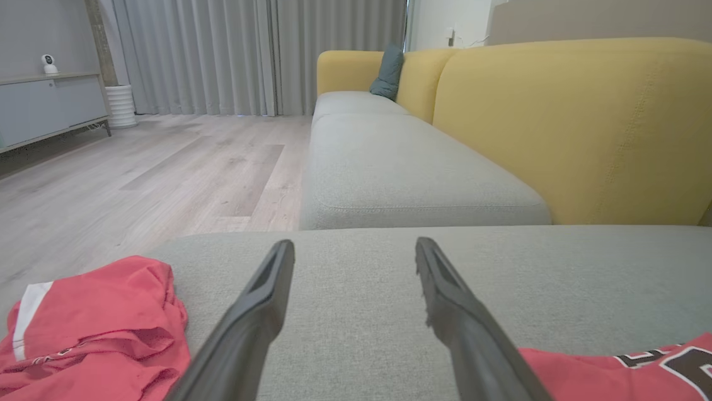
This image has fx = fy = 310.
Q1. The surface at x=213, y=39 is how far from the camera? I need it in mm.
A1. 3320 mm

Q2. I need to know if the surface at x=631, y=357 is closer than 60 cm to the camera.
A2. yes

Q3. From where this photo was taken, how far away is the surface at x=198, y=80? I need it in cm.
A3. 346.0 cm

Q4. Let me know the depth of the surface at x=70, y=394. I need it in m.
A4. 0.194 m

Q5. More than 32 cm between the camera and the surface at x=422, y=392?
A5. no

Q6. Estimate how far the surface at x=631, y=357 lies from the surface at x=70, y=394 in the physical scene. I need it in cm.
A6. 42.5 cm

